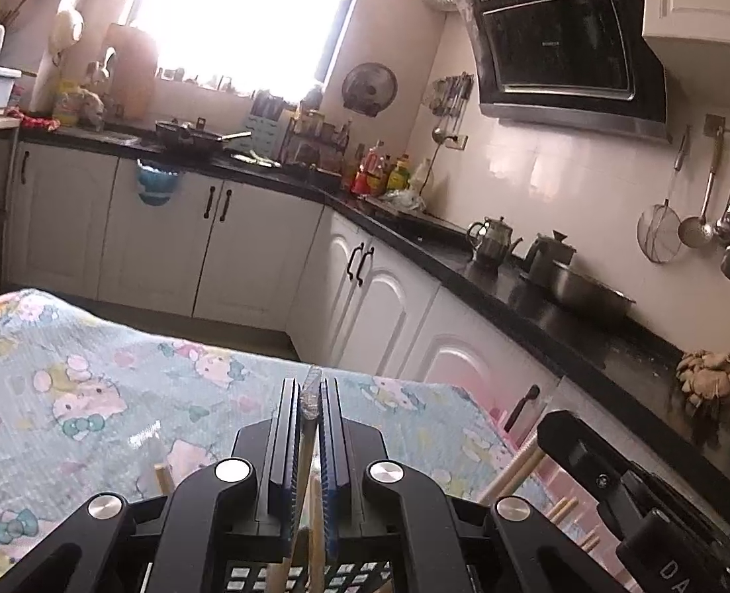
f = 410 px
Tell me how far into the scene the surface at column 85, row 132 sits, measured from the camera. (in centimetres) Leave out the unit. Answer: 125.5
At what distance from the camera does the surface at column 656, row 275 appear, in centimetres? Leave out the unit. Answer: 93.2
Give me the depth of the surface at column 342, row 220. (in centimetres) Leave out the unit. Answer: 146.9
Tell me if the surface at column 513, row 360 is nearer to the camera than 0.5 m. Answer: No
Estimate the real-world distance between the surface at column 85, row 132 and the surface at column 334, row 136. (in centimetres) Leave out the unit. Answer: 118.9
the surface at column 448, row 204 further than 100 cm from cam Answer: Yes
